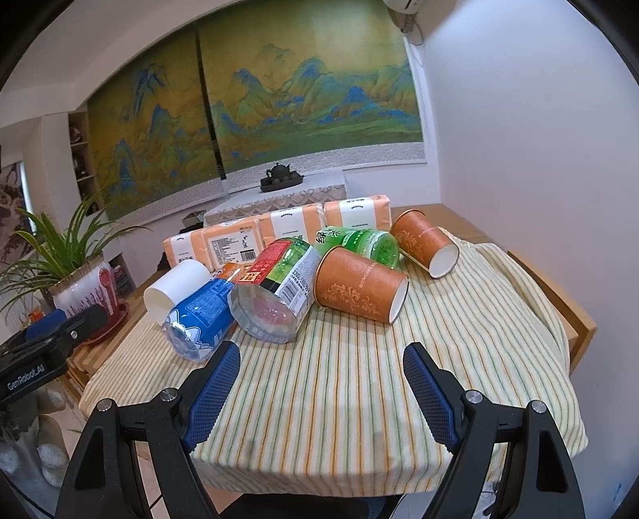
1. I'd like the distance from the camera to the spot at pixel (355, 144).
1.61m.
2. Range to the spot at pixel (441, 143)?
1.45m.
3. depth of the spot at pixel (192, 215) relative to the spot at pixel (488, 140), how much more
0.86m.
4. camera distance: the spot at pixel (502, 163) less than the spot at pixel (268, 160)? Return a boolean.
True
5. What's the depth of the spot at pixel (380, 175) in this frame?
1.69m.
